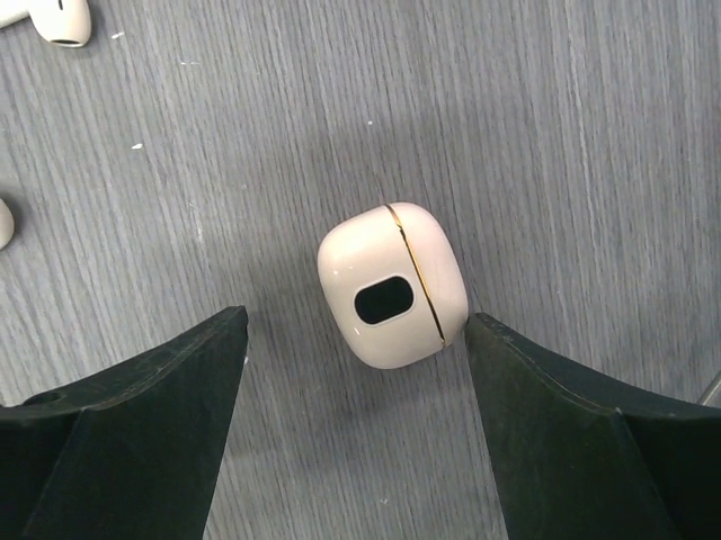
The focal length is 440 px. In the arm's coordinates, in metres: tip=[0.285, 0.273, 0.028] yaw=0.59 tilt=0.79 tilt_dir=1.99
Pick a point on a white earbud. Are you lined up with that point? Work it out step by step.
White earbud: pixel (61, 21)
Spot straight below the gripper: (354, 322)
Error right in the picture ≈ -0.087 m
Error up in the picture ≈ 0.092 m
Picture right, in the arm's axes = (cos(yaw), sin(yaw)) = (cos(0.59), sin(0.59)) = (0.831, 0.556)
Picture up, in the arm's axes = (-sin(yaw), cos(yaw)) = (-0.556, 0.831)
Move = error right × picture right + error up × picture up = -0.087 × (0.831, 0.556) + 0.092 × (-0.556, 0.831) = (-0.123, 0.028) m
Target = tip + move = (0.285, 0.273) + (-0.123, 0.028) = (0.162, 0.301) m
Length of the move = √((-0.123)² + 0.028²) = 0.126 m
Lined up (within 0.02 m)? 0.126 ≥ 0.02, so no
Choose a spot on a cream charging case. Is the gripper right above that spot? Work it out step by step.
Cream charging case: pixel (391, 280)
Spot straight below the gripper: (354, 322)
Error right in the picture ≈ 0.010 m
Error up in the picture ≈ 0.016 m
Picture right, in the arm's axes = (cos(yaw), sin(yaw)) = (cos(0.59), sin(0.59)) = (0.831, 0.556)
Picture up, in the arm's axes = (-sin(yaw), cos(yaw)) = (-0.556, 0.831)
Move = error right × picture right + error up × picture up = 0.010 × (0.831, 0.556) + 0.016 × (-0.556, 0.831) = (-0.001, 0.019) m
Target = tip + move = (0.285, 0.273) + (-0.001, 0.019) = (0.284, 0.292) m
Length of the move = √((-0.001)² + 0.019²) = 0.019 m
Lined up (within 0.02 m)? 0.019 < 0.02, so yes
